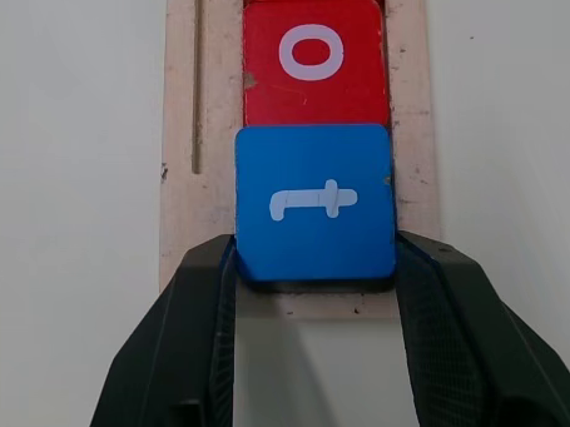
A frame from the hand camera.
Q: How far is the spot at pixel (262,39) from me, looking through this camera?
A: About 11.4 centimeters.
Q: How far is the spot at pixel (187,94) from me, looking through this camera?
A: About 11.9 centimeters.
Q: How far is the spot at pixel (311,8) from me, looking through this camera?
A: About 11.5 centimeters.
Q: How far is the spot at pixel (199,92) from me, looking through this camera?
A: About 12.0 centimeters.
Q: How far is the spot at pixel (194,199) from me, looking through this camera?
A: About 11.7 centimeters.
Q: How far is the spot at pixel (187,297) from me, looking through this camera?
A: About 7.3 centimeters.
